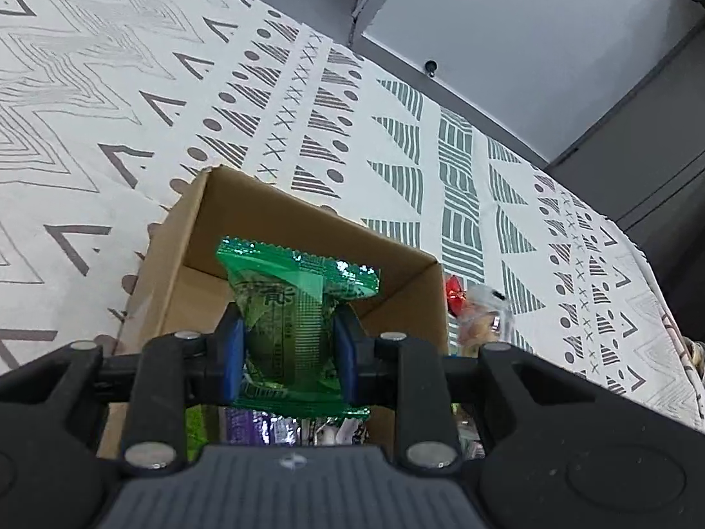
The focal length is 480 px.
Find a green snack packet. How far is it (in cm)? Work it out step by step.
Position in the image: (292, 318)
Endpoints: (267, 411), (301, 251)
Size in pixels = √((301 − 267)² + (411 − 251)²) = 164 px
True size ≈ 4.9 cm
Depth = focal length × true size ÷ size in pixels = 480 × 4.9 ÷ 164 = 14.3 cm
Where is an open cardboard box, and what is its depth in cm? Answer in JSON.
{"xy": [398, 266], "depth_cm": 28.1}
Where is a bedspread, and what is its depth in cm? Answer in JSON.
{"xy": [38, 130], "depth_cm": 31.9}
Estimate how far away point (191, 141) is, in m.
0.39
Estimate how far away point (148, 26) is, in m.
0.46
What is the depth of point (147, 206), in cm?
32.6
